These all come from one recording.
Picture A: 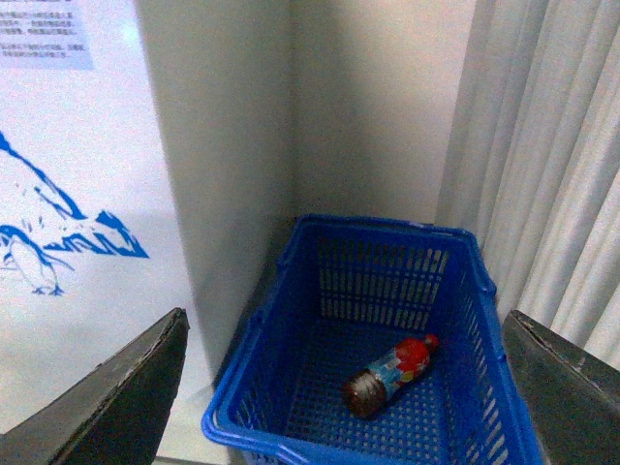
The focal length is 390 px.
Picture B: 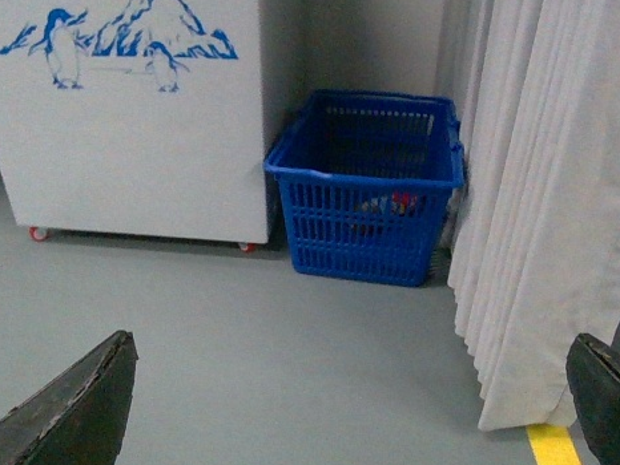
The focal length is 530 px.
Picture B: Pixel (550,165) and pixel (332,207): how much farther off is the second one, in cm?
39.4
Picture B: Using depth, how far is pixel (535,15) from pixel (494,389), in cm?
45.1
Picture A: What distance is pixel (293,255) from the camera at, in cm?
62.1
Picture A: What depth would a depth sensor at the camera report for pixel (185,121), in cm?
30.5
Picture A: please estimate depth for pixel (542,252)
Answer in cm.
40.1
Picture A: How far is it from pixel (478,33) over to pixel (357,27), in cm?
19.4
